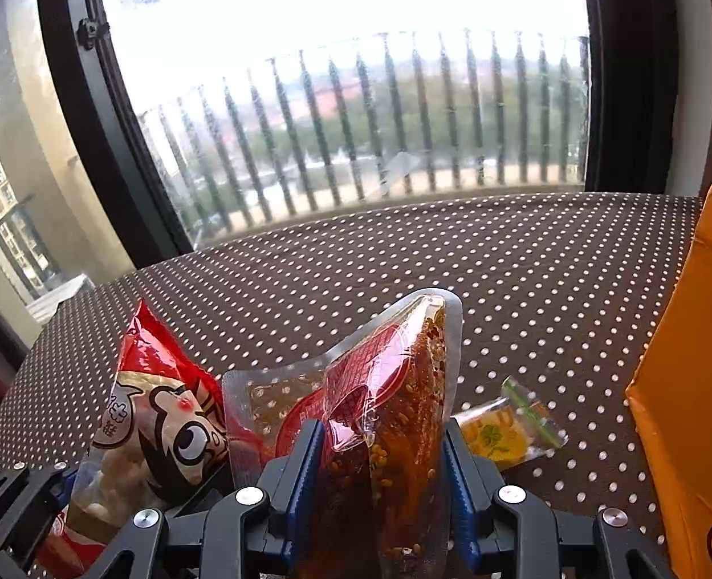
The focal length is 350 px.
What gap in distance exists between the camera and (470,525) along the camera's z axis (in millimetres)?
64

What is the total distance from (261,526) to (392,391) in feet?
0.177

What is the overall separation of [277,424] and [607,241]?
0.305 m

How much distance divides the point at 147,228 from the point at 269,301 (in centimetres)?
36.5

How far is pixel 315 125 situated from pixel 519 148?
0.978ft

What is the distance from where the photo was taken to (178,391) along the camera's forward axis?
14.2 centimetres

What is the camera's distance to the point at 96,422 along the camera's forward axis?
0.211 metres

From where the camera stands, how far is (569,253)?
0.255m

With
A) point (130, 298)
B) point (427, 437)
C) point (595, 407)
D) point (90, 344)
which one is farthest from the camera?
point (130, 298)

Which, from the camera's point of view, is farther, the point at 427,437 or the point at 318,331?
the point at 318,331

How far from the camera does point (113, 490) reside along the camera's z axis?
108mm

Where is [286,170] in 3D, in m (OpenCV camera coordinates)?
(-0.106, -0.181, 0.509)

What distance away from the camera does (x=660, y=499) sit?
9.5 cm

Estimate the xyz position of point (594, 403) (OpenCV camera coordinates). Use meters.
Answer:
(0.128, 0.057, 0.150)

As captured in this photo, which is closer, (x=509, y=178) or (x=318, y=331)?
(x=318, y=331)

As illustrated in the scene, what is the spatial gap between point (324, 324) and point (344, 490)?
153 millimetres

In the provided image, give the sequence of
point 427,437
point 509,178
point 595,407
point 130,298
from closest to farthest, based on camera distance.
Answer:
point 427,437, point 595,407, point 130,298, point 509,178

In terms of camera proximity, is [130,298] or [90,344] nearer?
[90,344]

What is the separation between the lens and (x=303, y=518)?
7.4cm

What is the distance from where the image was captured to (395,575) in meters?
0.087

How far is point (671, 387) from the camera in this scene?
0.112 m

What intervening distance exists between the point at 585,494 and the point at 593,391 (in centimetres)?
6.1

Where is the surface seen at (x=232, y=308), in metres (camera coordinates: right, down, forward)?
(-0.103, 0.013, 0.282)
